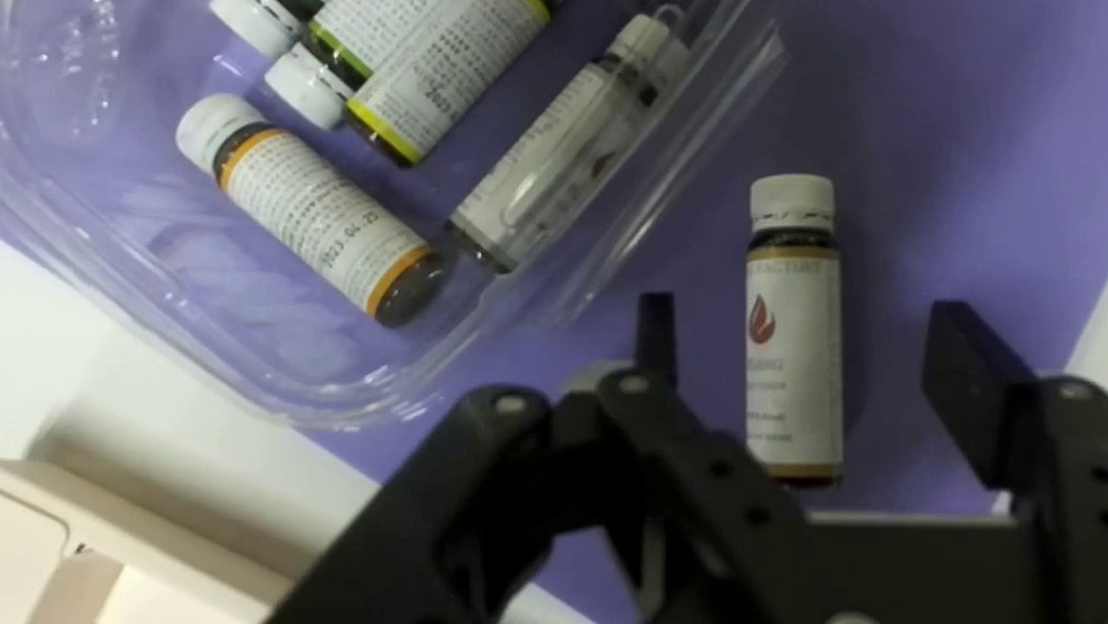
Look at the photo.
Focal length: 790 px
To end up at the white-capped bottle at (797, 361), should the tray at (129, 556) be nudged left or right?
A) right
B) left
A)
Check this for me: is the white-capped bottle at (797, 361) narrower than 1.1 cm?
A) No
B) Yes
A)
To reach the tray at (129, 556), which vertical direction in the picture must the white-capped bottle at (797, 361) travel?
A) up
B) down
B)
